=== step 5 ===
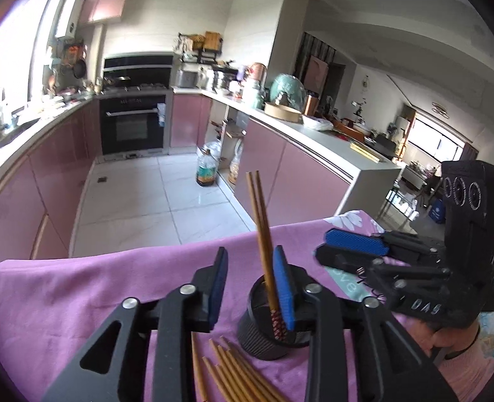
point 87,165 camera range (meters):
1.43
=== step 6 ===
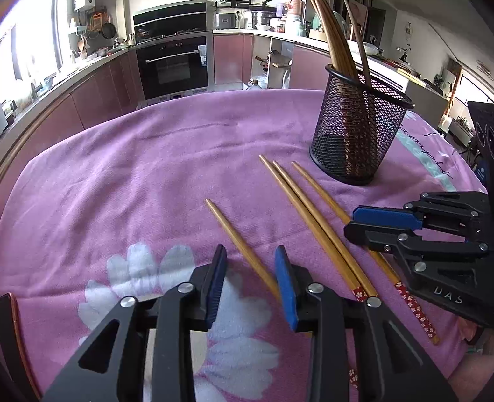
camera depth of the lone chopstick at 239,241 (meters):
0.13
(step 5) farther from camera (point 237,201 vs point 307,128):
point 237,201
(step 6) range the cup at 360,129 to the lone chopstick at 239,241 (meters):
0.13
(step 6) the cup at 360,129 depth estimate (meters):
0.13
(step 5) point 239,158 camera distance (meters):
1.56
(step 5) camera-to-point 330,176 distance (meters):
0.71
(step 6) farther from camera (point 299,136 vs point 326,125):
point 299,136
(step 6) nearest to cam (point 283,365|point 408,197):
point 283,365
